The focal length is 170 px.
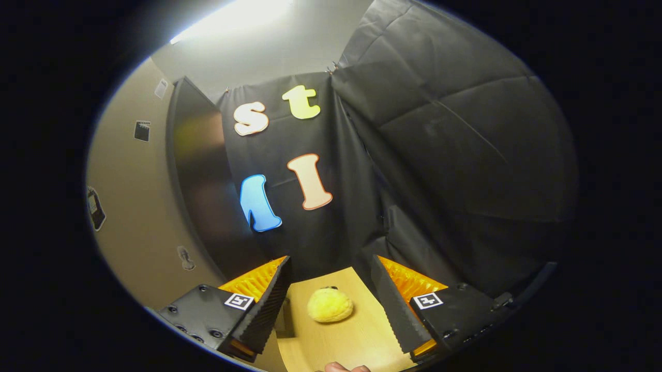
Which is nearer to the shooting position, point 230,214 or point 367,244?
point 230,214

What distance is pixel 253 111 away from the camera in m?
0.734

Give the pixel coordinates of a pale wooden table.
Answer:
[357,330]

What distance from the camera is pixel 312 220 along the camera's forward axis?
0.837m

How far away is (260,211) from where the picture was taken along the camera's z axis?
726mm

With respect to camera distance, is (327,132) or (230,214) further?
(327,132)

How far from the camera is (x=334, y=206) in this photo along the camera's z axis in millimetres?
872

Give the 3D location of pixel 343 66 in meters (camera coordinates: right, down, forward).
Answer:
(0.064, -0.744, 0.641)

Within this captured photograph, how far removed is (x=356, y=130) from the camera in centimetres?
80.0

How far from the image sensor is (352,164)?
850 millimetres

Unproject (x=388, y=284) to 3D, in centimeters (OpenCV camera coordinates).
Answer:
(4.0, 7.6, 9.3)

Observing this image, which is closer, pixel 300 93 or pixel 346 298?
pixel 346 298

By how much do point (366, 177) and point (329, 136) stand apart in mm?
325

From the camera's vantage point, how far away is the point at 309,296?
1.972 feet

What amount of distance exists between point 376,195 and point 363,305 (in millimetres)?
602

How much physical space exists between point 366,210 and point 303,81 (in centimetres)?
96.2

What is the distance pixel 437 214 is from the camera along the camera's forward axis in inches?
18.65

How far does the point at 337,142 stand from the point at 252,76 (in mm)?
787
